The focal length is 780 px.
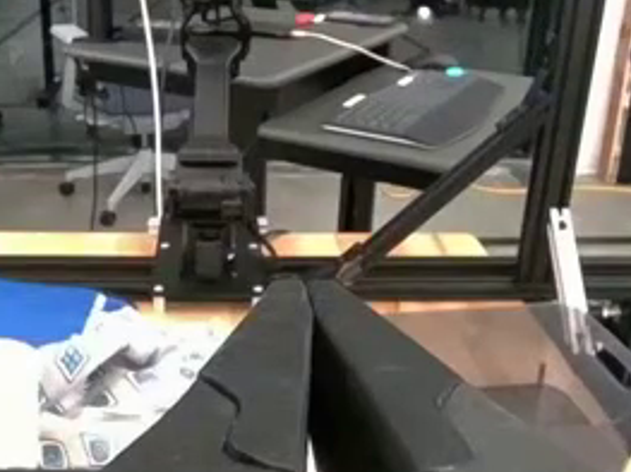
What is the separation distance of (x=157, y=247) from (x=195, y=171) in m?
0.081

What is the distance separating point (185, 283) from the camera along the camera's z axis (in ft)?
2.329

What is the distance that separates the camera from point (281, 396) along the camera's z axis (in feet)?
0.240

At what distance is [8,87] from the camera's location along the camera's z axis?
9.276 feet

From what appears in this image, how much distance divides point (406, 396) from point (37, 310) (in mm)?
610

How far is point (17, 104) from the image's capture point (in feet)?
9.393

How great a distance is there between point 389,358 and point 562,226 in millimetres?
666

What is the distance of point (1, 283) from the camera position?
2.165ft

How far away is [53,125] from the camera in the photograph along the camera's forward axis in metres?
2.908

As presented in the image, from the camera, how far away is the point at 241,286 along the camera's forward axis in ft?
2.361

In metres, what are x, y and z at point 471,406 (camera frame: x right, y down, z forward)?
(0.014, 0.015, 0.072)

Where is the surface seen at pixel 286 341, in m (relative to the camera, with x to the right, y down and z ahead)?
(-0.003, 0.011, 0.086)

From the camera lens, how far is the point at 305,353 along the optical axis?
0.083 meters

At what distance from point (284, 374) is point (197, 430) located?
0.045 ft

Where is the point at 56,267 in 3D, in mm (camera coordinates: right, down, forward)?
(-248, 30, 723)

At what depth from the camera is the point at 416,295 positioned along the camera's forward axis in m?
0.754

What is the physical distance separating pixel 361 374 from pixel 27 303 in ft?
2.012
